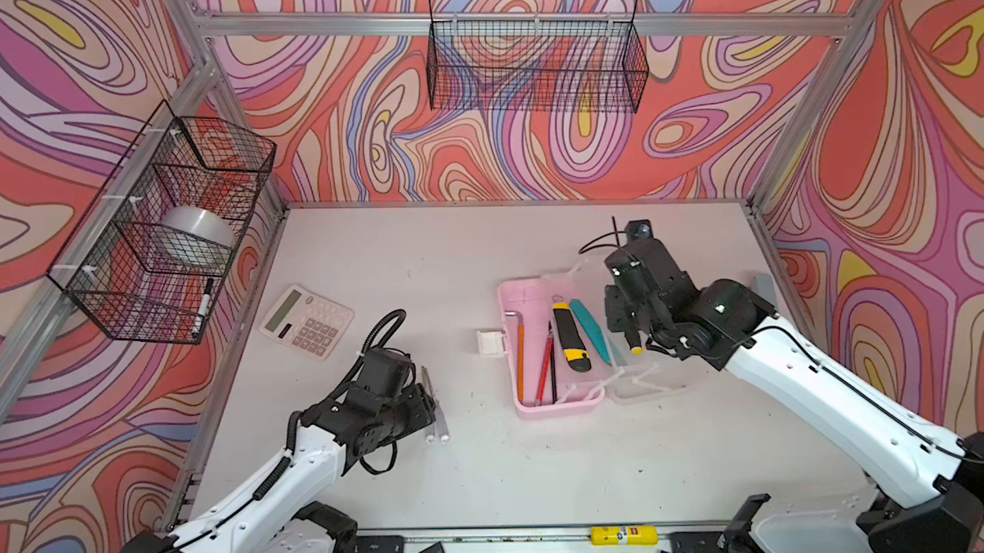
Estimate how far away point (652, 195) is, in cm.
127.1
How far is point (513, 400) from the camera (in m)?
0.84
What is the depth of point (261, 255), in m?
1.19
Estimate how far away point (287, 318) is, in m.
1.00
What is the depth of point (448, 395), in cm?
93.3
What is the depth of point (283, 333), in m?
0.98
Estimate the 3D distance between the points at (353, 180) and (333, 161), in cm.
6.7
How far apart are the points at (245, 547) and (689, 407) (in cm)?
73.3
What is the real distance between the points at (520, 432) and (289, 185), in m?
0.81
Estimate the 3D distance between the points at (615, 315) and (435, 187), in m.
0.69
